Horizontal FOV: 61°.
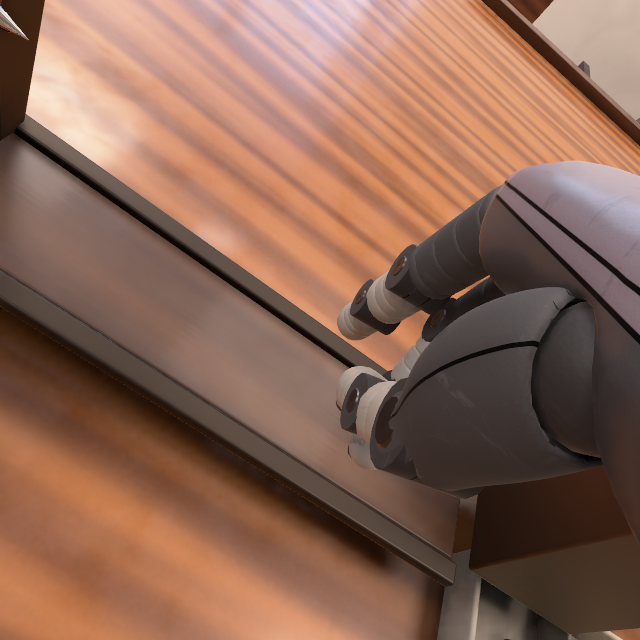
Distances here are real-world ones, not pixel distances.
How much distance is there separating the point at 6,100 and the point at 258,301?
0.517ft

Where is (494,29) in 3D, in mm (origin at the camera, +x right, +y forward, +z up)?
(307, 950, 511)

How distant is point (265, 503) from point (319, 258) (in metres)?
0.19

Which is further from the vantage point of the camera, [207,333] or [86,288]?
[207,333]

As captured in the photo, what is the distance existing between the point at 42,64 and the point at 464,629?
0.43m

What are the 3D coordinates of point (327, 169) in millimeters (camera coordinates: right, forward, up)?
(7, 471, 131)

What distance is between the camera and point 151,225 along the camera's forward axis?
0.30m

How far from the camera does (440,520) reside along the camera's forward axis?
1.003 ft

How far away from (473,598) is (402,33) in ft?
2.23

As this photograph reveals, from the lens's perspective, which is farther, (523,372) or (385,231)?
(385,231)

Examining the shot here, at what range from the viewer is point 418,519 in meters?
0.30

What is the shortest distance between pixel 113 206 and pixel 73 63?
0.15m

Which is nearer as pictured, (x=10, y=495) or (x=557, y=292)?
(x=557, y=292)

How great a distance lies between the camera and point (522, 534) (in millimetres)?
279

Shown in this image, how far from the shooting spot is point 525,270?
3.70 inches

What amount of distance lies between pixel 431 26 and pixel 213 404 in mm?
734

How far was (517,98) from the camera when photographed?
2.727 ft

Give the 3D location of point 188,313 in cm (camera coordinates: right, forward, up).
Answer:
(-6.9, 28.6, 0.3)

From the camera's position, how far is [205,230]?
36.2 cm

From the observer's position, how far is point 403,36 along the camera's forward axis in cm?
71.3

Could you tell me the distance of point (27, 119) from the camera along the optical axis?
0.941ft

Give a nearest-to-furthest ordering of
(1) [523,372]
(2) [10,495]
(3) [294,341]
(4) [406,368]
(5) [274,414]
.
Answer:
(1) [523,372] → (4) [406,368] → (2) [10,495] → (5) [274,414] → (3) [294,341]

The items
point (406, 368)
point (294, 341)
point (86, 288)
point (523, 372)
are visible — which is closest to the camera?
point (523, 372)
